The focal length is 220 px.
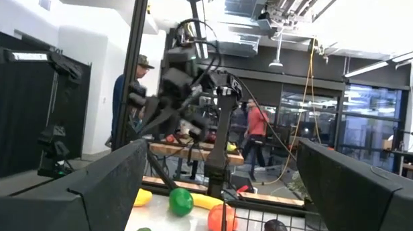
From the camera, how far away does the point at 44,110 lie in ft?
10.308

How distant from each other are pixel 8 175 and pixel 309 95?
529.5cm

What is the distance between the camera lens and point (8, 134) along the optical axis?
8.775 ft

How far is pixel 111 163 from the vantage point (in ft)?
0.255

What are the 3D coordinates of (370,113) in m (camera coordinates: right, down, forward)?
(3.552, -0.036, 4.667)

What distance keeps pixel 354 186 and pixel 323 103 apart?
526.8 centimetres

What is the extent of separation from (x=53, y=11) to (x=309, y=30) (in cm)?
448.6

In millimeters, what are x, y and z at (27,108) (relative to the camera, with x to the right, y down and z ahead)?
(-2406, -94, 2888)

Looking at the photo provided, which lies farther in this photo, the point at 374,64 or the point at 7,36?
the point at 374,64

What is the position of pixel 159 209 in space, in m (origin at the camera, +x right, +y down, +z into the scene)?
(-0.138, 0.277, 0.636)

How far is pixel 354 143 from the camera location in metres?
4.651

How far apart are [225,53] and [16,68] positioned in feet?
11.761

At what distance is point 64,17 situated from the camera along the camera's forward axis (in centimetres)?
387.3

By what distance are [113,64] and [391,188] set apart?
4.560 meters

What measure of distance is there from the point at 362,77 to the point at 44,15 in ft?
20.477

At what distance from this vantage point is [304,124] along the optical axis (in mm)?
4698

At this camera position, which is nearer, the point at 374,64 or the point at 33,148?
the point at 33,148

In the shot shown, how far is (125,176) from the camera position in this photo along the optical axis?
8.3 cm

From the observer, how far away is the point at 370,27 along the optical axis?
352.3cm

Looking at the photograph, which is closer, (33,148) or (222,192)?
(222,192)

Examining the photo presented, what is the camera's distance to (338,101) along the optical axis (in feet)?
15.444

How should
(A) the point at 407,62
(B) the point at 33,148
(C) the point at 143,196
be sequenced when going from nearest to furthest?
1. (C) the point at 143,196
2. (B) the point at 33,148
3. (A) the point at 407,62

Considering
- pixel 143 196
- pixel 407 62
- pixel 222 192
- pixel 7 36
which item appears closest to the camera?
pixel 143 196
